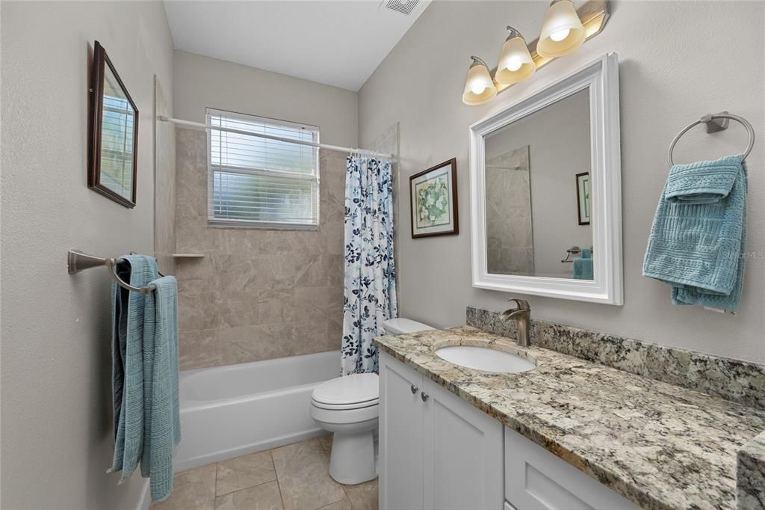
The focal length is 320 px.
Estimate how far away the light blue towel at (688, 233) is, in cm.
77.7
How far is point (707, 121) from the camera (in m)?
0.803
